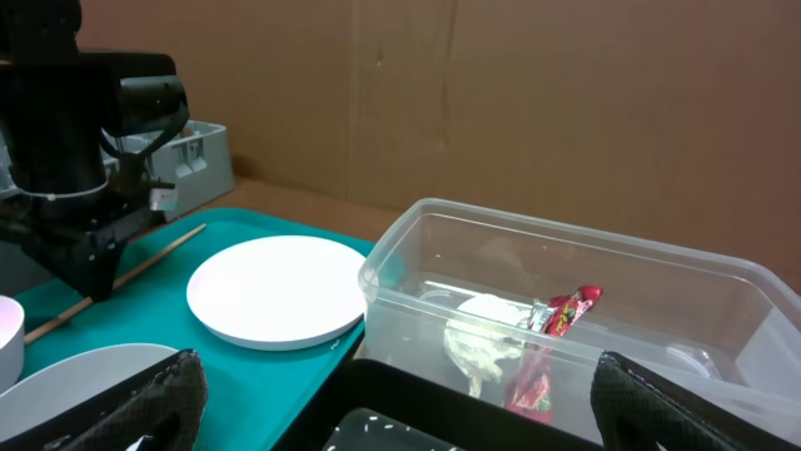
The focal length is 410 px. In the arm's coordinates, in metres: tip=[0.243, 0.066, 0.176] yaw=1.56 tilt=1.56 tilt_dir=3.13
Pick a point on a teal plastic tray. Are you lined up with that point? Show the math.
Teal plastic tray: pixel (265, 383)
Where the gripper would land, going straight down: below the picture
Error right in the picture: about -0.088 m
Error up in the picture: about 0.161 m
Picture right, in the arm's axes = (cos(yaw), sin(yaw)) = (cos(1.56), sin(1.56)) = (0.011, 1.000)
Picture up, in the arm's axes = (-sin(yaw), cos(yaw)) = (-1.000, 0.011)
Move = error right * picture right + error up * picture up = -0.088 * (0.011, 1.000) + 0.161 * (-1.000, 0.011) = (-0.162, -0.086) m
New position = tip + move = (0.243, 0.066) + (-0.162, -0.086) = (0.081, -0.020) m
Length of the move = sqrt((-0.162)^2 + (-0.086)^2) = 0.183 m
Lined up (within 0.02 m)? 0.183 >= 0.02, so no
